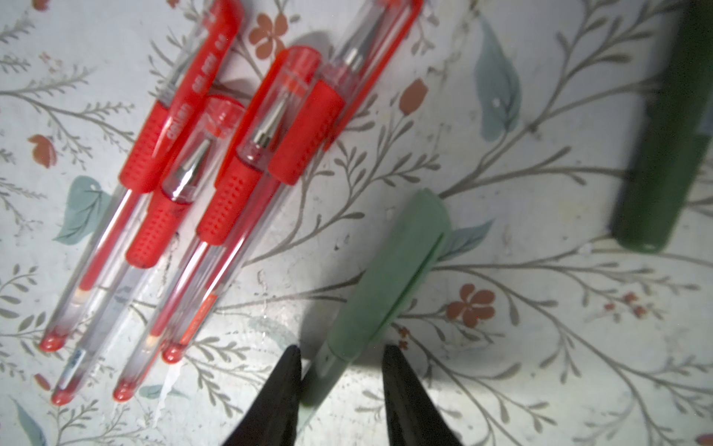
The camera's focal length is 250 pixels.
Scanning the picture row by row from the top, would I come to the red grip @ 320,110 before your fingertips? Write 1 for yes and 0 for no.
1.
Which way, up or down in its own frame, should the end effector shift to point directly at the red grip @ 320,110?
For pointing at the red grip @ 320,110, the required vertical shift in the tool frame is up.
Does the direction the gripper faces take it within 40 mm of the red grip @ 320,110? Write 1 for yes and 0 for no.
0
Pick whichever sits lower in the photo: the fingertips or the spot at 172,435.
The spot at 172,435 is lower in the photo.
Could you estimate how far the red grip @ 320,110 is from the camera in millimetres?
The camera is 72 mm from the red grip @ 320,110.
